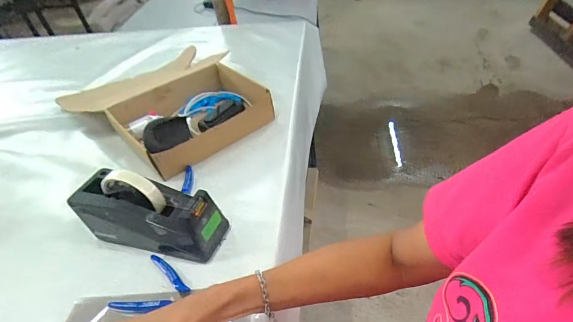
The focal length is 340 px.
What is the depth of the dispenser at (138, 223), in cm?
50.9
